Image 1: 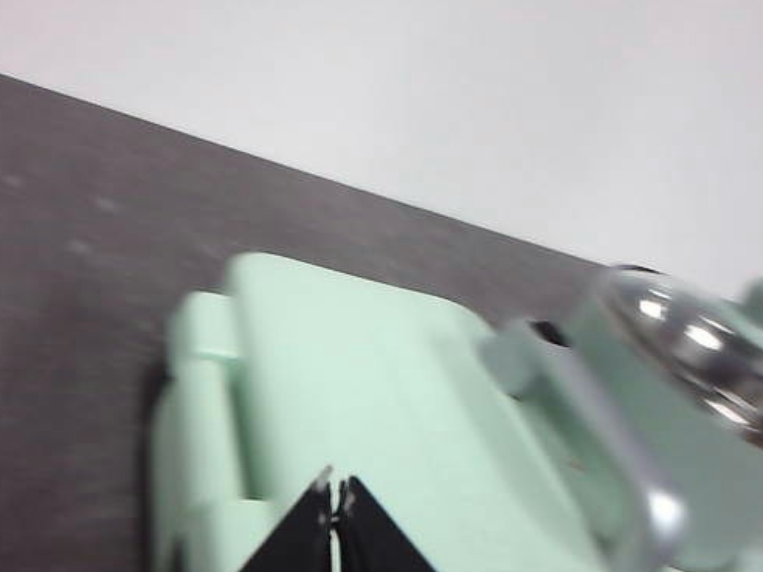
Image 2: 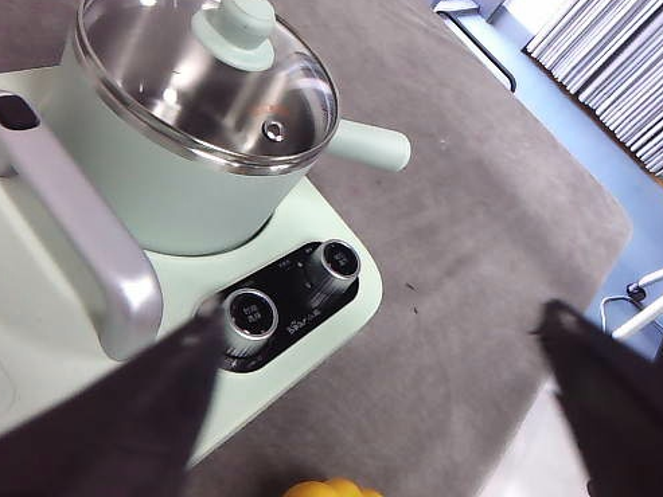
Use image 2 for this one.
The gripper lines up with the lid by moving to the left.
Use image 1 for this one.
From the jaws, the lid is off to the right as seen in the photo.
